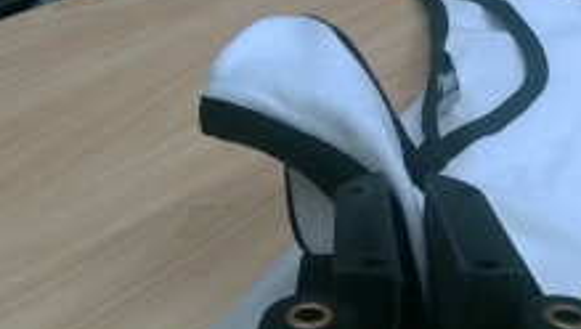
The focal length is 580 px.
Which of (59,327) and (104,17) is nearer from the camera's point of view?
(59,327)

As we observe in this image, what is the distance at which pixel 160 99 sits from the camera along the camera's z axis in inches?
10.09

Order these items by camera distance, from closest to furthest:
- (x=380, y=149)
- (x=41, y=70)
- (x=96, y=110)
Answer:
(x=380, y=149)
(x=96, y=110)
(x=41, y=70)

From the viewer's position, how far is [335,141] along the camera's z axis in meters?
0.111

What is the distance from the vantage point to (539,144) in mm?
208

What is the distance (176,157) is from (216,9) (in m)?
0.112

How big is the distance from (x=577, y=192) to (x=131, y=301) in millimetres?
150

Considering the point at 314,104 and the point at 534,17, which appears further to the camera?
the point at 534,17

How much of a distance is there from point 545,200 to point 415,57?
0.330 feet

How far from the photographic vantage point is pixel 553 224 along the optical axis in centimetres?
17.8

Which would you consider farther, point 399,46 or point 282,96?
point 399,46

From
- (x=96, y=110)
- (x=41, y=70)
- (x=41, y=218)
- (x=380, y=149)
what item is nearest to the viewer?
(x=380, y=149)

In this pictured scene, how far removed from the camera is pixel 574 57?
0.800 feet

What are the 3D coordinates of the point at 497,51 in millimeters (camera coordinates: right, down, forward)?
(93, -51, 253)

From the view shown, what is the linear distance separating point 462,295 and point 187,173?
0.163 meters

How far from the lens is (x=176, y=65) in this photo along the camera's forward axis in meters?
0.275

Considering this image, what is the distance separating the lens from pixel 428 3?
291 mm

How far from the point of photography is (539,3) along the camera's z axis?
27.5 centimetres

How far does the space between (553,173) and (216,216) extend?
120mm

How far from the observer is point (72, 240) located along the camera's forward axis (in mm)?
204

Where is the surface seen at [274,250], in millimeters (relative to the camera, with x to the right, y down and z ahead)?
(-5, 28, 191)

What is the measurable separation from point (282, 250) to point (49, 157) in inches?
4.24

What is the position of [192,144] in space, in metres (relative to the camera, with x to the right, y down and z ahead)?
(-0.038, -0.008, 0.233)
